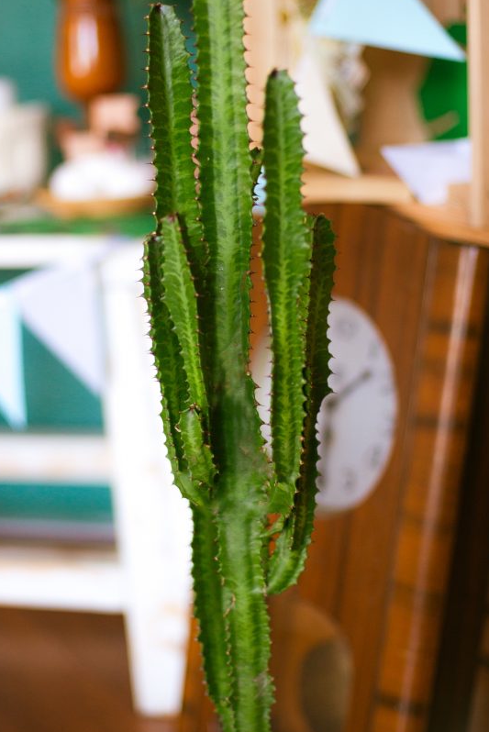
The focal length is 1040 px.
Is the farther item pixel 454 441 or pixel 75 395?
pixel 75 395

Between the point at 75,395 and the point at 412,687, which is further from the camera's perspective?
the point at 75,395

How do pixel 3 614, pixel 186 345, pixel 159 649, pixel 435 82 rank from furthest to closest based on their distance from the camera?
pixel 3 614, pixel 159 649, pixel 435 82, pixel 186 345

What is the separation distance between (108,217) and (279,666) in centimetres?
79

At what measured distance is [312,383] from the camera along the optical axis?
2.71 feet

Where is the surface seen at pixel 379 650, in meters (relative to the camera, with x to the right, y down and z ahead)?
(0.15, 0.31, 1.14)

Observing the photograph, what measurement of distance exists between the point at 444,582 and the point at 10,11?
1.56 m

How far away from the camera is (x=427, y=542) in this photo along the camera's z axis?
1.11 m

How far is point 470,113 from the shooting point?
41.9 inches

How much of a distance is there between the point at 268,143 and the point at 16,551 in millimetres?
1230

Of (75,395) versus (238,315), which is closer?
(238,315)

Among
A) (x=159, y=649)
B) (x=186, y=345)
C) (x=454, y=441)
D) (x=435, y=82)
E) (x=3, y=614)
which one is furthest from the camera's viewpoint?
(x=3, y=614)

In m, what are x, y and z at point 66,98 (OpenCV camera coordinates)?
(-0.37, -0.56, 2.15)

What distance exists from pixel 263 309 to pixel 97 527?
1.09m

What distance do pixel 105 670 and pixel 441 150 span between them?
115 centimetres

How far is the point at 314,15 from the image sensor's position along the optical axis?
123cm

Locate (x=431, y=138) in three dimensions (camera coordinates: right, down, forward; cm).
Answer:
(25, -30, 138)

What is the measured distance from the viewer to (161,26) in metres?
0.75

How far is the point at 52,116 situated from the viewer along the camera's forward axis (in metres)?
2.17

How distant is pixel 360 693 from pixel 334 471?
0.25 metres

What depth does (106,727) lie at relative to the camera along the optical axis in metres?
1.70

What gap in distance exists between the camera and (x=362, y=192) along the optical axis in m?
1.31

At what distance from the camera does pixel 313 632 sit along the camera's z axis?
4.46ft
